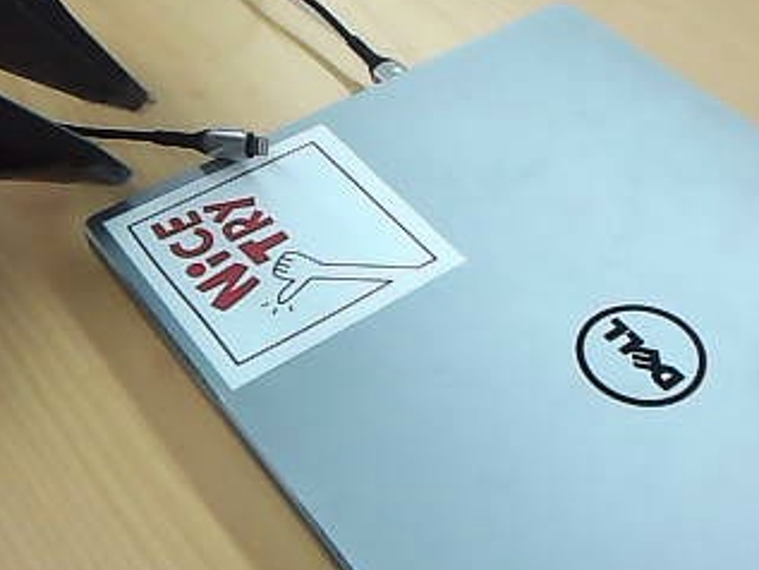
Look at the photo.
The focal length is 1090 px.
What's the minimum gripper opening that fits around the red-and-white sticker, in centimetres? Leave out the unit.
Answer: 8.9
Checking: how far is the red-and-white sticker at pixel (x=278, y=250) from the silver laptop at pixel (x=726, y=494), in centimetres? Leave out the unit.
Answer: 16.3
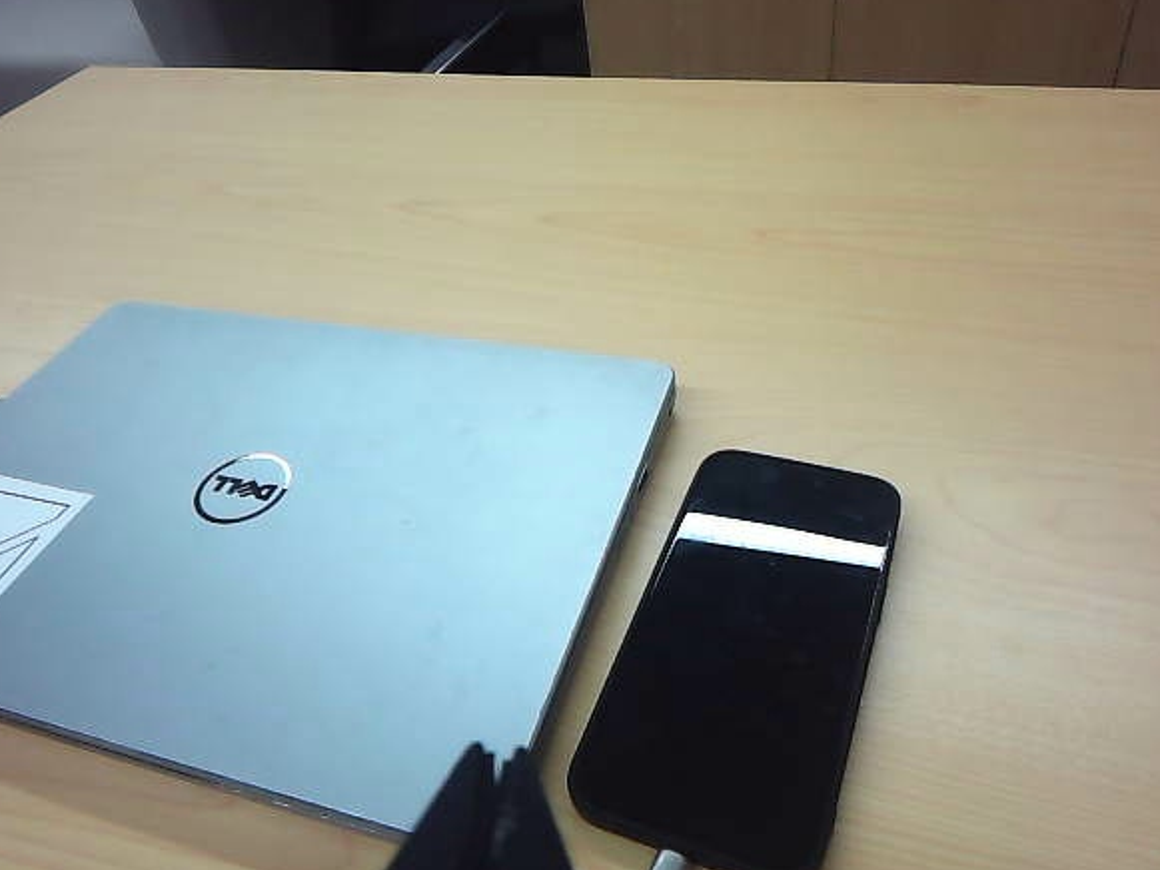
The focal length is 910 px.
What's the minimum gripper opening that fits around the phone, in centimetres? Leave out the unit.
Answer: 7.9
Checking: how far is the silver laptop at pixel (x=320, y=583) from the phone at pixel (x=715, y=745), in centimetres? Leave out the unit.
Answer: 15.6
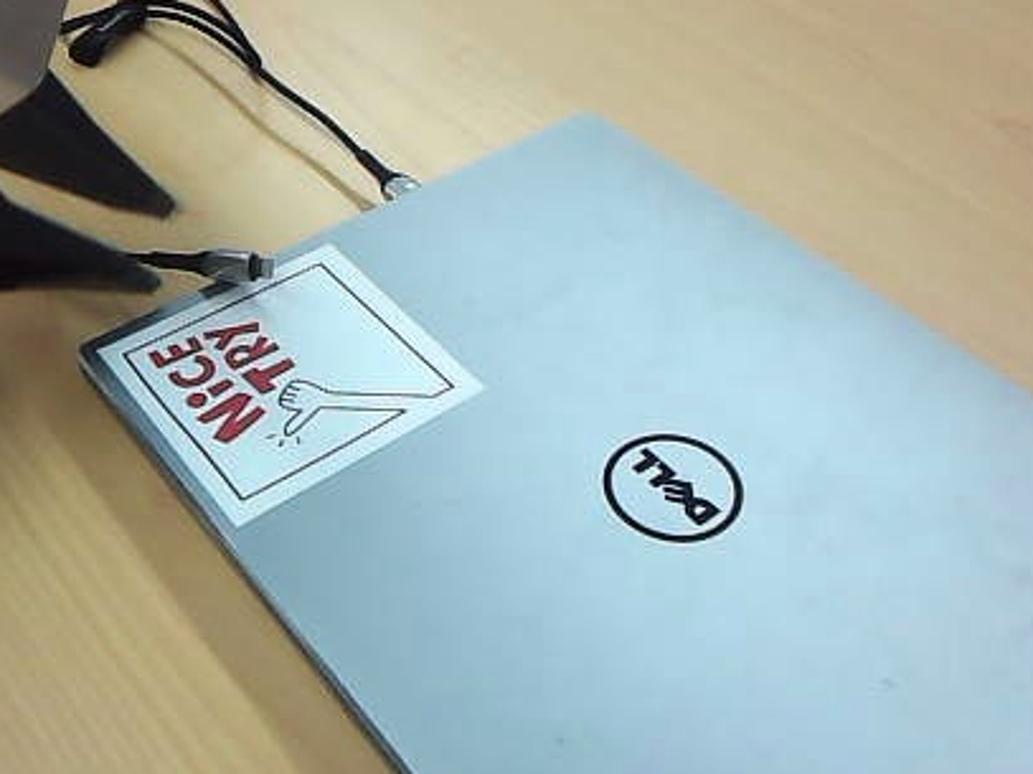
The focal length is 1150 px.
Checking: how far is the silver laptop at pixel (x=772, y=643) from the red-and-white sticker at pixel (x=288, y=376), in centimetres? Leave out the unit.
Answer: 16.6
